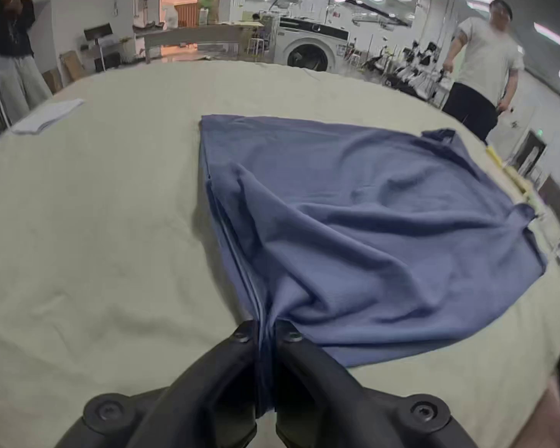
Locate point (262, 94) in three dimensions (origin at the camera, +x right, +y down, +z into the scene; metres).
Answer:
(-0.032, -0.258, 0.385)

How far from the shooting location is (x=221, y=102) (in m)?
0.331

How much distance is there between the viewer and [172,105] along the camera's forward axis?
0.996 feet

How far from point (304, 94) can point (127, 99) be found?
0.378 metres

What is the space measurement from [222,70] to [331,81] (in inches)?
13.74

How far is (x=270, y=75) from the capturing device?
534 millimetres

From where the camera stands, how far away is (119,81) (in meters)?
0.433

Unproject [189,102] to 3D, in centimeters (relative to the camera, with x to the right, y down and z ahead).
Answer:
(-15.5, -21.4, 32.0)

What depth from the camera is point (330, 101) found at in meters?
0.434

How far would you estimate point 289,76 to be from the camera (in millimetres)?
565

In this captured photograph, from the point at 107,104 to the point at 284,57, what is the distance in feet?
5.417

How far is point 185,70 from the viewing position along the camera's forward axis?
51.5cm

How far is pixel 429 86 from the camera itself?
11.684 ft

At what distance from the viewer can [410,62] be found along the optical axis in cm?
368.4

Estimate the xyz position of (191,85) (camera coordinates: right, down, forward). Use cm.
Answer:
(-19.0, -30.9, 39.3)
